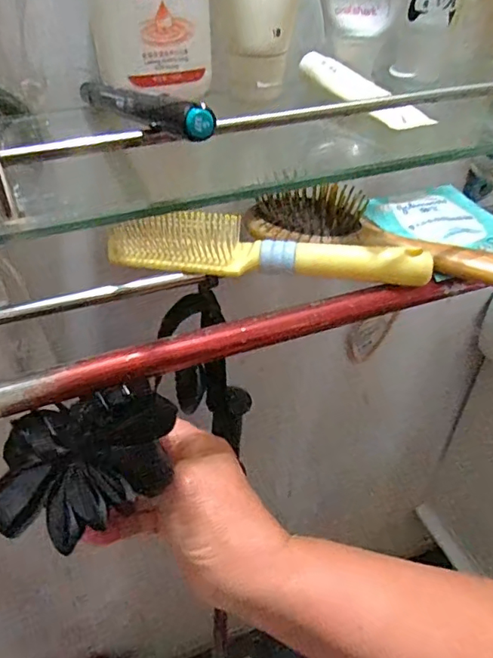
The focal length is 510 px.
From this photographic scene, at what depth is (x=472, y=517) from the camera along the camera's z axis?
738 mm

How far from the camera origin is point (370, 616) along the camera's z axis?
27.6 centimetres

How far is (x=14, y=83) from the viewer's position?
0.270m

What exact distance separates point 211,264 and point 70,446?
0.133m

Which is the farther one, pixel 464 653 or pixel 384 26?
pixel 384 26

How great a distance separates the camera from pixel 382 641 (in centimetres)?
27.1

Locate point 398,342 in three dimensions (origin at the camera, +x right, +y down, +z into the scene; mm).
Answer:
(182, 16, 622)

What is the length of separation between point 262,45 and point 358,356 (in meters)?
0.346

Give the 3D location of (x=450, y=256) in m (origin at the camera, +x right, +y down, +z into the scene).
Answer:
(0.121, -0.043, 0.309)

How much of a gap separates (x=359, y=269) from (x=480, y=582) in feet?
0.637

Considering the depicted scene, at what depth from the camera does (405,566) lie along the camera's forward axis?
0.306 metres

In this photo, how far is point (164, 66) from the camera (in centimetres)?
27.0

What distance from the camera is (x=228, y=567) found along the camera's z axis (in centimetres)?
29.0

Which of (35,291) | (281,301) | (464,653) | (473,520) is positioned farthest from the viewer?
(473,520)

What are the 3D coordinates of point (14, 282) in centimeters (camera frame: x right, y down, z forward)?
(-15.1, -3.0, 33.2)

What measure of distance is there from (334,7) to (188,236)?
0.504ft

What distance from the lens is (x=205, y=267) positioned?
1.036 ft

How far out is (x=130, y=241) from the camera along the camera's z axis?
0.323 meters

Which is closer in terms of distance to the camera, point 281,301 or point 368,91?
point 368,91

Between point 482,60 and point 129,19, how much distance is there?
0.273 meters

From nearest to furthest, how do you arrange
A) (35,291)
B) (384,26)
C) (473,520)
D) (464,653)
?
(464,653) < (384,26) < (35,291) < (473,520)

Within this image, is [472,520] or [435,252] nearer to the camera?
[435,252]
